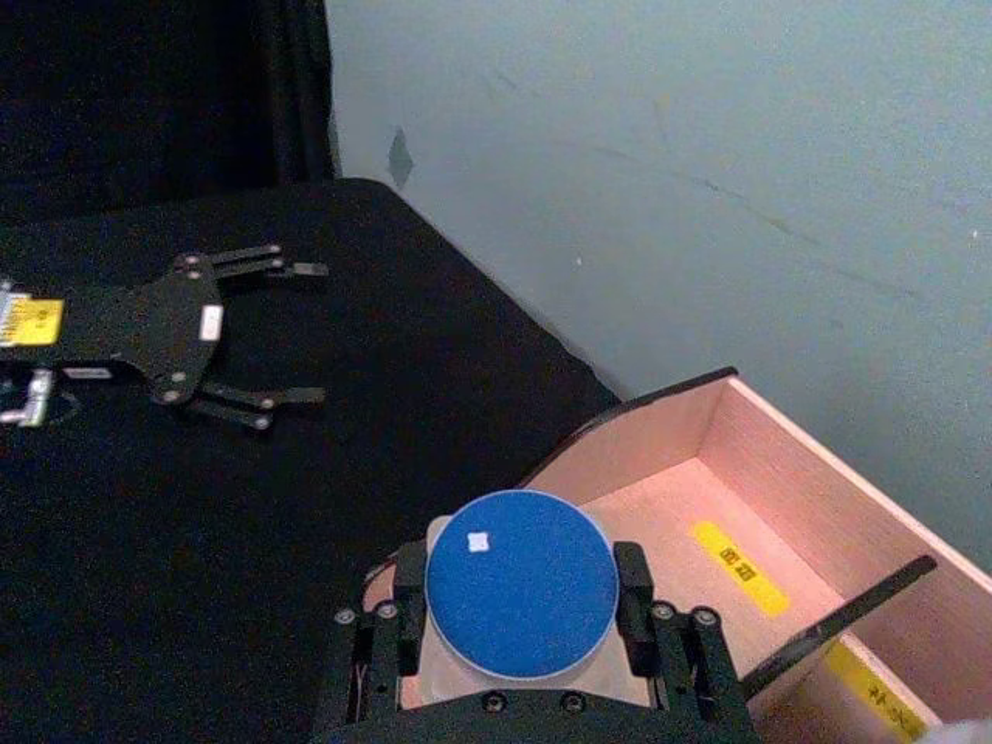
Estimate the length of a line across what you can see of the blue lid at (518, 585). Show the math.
Real size ≈ 4.6 cm
Endpoints: (427, 585), (617, 585)
Size in pixels = 617 - 427 = 190 px
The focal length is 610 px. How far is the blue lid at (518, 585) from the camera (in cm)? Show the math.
Distance from the camera = focal length × real size / size in pixels = 610 × 4.6 / 190 = 14.8 cm
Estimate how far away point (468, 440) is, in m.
0.434
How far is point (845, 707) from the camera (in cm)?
20.5
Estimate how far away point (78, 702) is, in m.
0.285
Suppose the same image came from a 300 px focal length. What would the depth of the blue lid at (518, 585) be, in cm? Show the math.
Distance from the camera = focal length × real size / size in pixels = 300 × 4.6 / 190 = 7.3 cm
